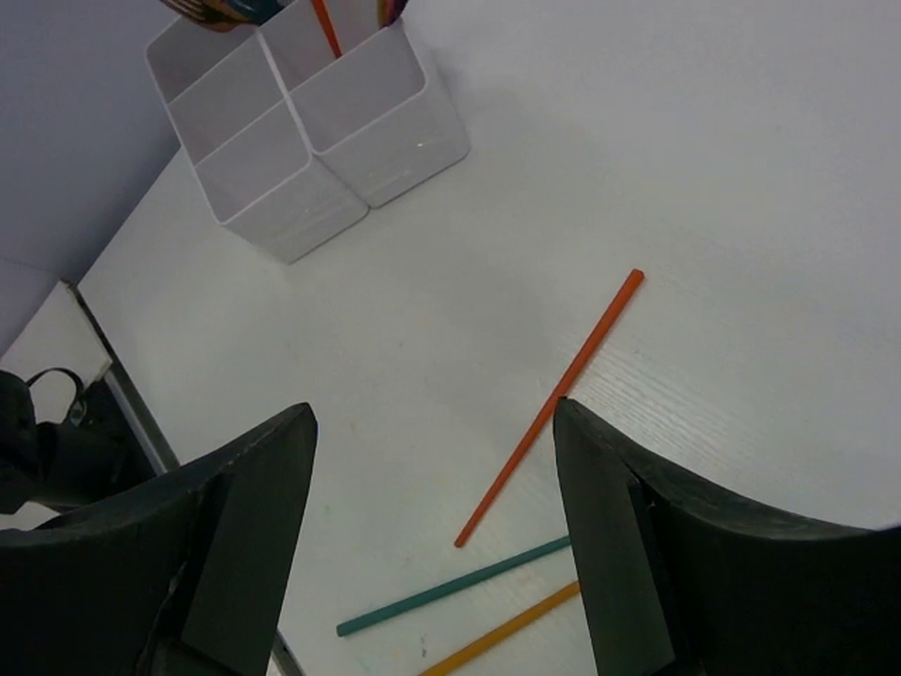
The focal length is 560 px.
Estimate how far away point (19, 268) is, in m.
0.61
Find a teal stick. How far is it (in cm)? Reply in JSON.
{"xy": [420, 599], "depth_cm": 31.2}
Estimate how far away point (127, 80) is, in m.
0.59
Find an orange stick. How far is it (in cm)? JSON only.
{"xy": [637, 275], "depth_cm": 31.5}
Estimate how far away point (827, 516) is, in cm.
24.0
